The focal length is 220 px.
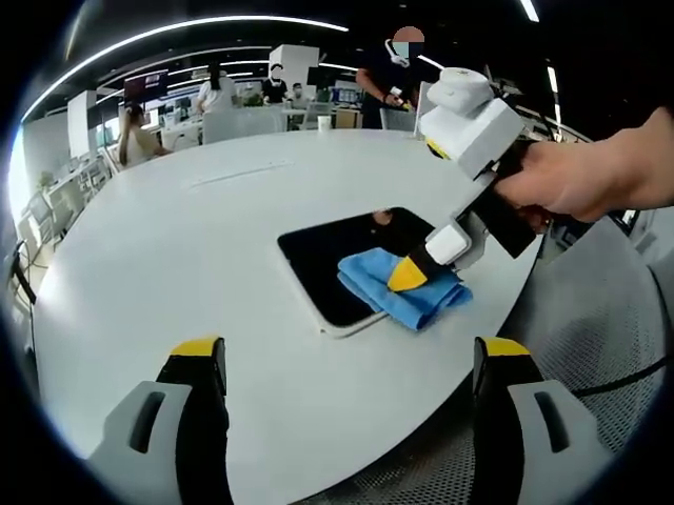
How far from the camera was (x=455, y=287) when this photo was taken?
18.3cm

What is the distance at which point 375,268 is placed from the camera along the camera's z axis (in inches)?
9.07

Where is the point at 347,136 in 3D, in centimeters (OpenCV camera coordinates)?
(-0.1, -58.4, 99.9)

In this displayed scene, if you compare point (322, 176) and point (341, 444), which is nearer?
point (341, 444)

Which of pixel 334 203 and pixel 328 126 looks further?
pixel 328 126

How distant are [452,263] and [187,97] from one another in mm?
5089

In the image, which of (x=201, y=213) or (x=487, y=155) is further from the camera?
(x=201, y=213)

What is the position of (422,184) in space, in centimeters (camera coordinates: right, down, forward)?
(19.2, -17.7, 52.7)

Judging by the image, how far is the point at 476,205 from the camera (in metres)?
0.13

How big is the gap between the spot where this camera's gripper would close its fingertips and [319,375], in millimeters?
66

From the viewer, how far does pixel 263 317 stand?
0.20m

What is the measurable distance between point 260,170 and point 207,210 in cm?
22.6

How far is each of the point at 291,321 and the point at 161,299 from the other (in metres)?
0.17

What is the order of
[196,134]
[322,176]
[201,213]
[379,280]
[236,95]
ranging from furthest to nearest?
[196,134] → [236,95] → [322,176] → [201,213] → [379,280]

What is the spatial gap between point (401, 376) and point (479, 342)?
0.322ft

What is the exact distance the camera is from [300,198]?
404mm

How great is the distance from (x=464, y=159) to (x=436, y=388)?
0.18 metres

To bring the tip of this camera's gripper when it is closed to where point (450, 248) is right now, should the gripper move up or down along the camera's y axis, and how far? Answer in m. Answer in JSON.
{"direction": "up", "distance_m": 0.054}

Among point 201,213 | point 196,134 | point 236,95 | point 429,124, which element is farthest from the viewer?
point 196,134

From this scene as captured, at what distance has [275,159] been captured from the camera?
0.61 meters

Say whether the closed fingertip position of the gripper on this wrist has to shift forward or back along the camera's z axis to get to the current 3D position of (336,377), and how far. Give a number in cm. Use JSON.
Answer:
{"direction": "forward", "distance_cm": 3.9}

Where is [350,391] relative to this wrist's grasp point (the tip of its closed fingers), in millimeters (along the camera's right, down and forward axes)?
(5, 59, 30)

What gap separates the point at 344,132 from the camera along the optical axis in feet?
3.65

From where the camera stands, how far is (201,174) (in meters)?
0.52

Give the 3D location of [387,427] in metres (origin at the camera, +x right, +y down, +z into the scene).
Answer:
(0.030, 0.132, 0.130)

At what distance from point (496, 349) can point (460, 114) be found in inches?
5.69

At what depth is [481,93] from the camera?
10.0cm
